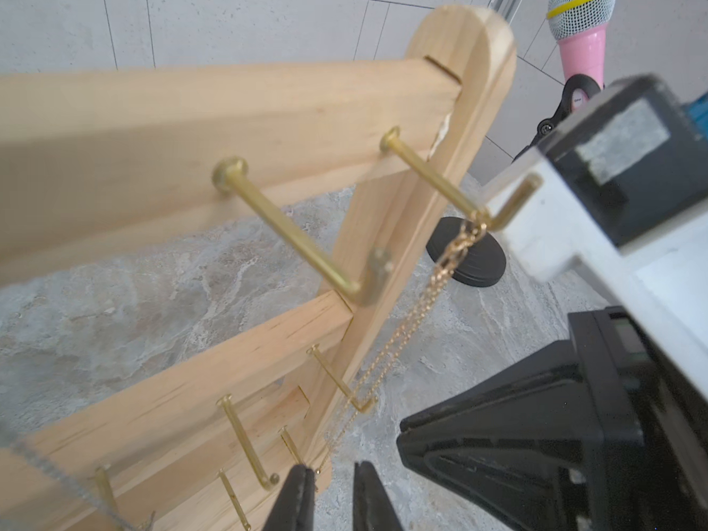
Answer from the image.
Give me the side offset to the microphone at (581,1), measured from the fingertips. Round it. Close to 20 cm to the right.
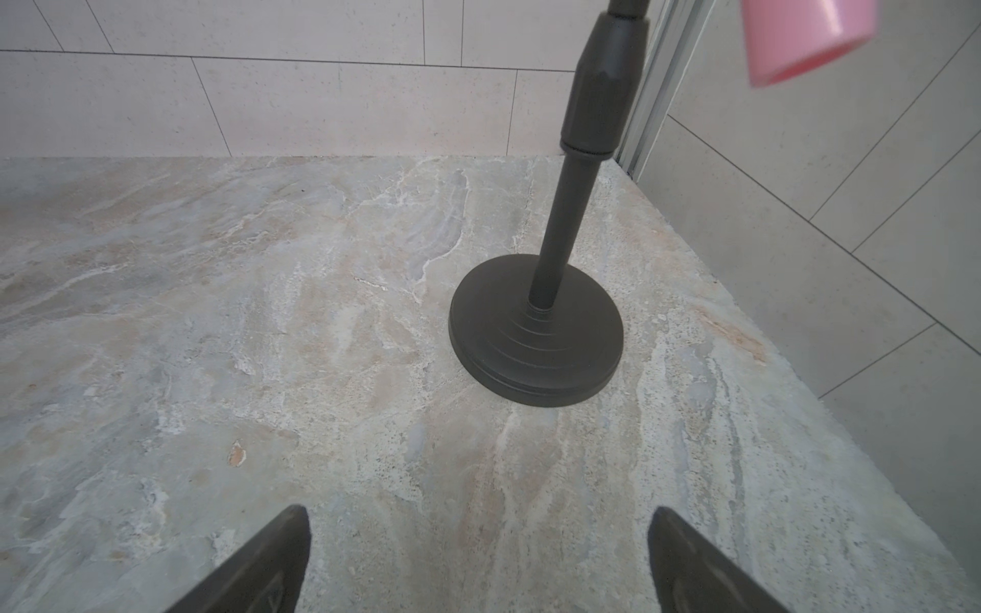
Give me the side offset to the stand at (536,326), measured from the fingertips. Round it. Close to 4 cm to the right.
